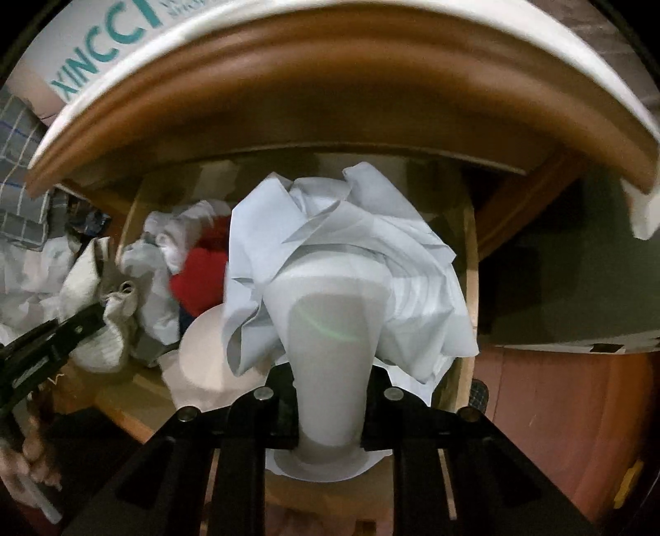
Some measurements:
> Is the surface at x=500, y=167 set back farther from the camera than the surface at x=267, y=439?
yep
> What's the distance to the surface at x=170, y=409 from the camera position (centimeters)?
roughly 15.7 cm
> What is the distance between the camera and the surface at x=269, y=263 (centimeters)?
roughly 10.8 cm
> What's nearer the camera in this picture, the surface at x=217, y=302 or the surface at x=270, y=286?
the surface at x=270, y=286
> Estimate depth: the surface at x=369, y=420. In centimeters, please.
roughly 7.4 cm
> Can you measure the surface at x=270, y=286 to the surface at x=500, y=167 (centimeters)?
roughly 13.7 cm
